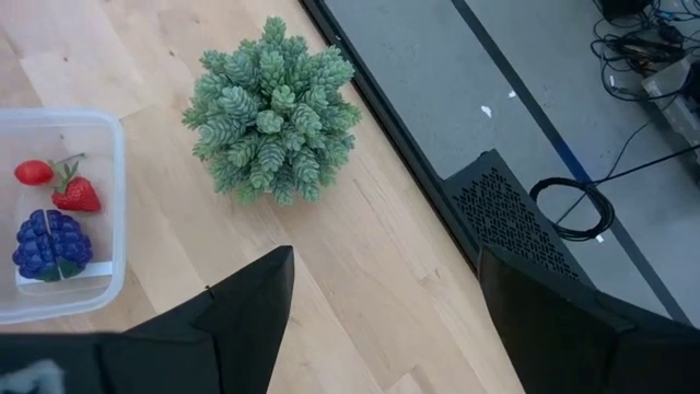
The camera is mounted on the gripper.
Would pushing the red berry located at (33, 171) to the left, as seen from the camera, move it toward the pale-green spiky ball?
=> no
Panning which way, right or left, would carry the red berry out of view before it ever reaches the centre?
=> right
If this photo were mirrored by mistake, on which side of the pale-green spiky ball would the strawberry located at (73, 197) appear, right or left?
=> right
